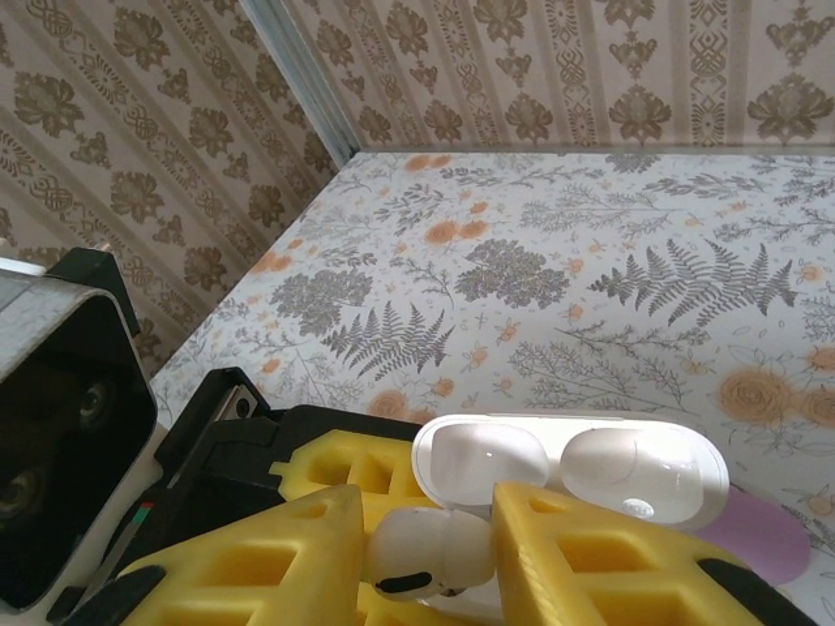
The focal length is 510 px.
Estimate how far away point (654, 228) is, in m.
0.487
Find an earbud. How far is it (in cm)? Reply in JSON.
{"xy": [427, 553], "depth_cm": 8.2}
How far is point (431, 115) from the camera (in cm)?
75.6
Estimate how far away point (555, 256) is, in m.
0.516
